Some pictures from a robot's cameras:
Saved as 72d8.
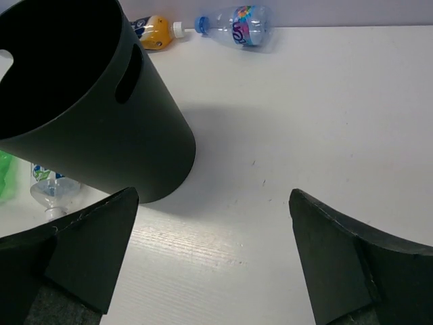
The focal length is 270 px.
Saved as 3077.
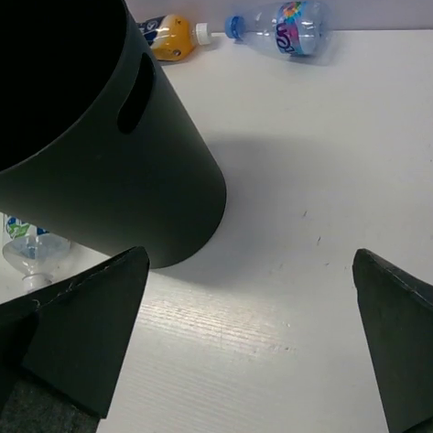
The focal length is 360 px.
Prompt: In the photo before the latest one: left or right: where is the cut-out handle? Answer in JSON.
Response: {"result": "left"}

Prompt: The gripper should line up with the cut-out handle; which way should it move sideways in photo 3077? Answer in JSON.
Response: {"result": "left"}

